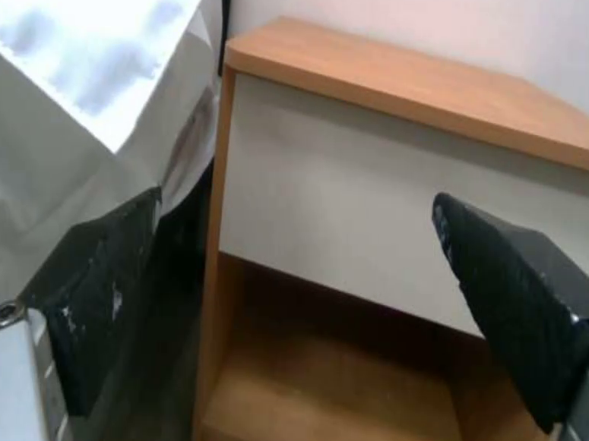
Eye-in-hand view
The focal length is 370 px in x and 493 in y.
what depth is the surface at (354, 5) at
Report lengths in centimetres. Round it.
59
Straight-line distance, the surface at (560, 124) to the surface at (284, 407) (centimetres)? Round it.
42
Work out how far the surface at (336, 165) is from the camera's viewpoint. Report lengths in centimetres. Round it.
34
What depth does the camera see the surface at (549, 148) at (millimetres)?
293
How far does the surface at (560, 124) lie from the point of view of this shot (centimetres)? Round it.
35
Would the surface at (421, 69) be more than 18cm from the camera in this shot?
Yes.
